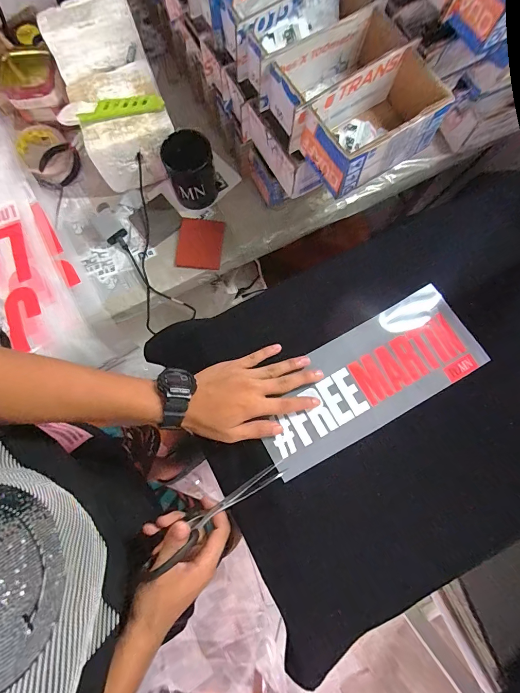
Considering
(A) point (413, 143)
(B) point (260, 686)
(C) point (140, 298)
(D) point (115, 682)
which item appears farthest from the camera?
(B) point (260, 686)

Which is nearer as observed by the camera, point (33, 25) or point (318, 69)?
point (318, 69)

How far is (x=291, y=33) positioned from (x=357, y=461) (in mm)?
605

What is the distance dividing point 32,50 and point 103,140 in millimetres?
245

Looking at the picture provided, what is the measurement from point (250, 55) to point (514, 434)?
614mm

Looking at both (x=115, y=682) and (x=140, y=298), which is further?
(x=140, y=298)

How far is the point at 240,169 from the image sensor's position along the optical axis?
24.67 inches

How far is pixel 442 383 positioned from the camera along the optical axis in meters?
0.434

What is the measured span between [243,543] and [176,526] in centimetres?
97.6

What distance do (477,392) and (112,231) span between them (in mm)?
656

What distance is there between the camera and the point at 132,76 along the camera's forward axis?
560mm

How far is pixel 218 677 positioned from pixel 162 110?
153.4 cm

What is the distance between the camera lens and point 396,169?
2.094 ft

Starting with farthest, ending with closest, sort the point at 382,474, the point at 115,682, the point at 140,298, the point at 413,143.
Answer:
the point at 140,298 > the point at 382,474 > the point at 413,143 > the point at 115,682

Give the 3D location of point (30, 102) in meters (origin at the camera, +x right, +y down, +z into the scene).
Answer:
(-0.399, -0.425, 0.600)

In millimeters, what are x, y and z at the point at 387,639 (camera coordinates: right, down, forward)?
(387, 889, 1044)

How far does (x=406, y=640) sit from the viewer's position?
113.0cm

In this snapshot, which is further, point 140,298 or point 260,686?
point 260,686

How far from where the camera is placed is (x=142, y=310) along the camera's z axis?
0.614 meters

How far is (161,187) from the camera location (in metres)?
0.647

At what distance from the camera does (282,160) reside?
0.500 meters

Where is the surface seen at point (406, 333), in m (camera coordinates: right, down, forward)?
(0.192, -0.017, 0.451)

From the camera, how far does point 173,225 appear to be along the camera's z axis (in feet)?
2.036
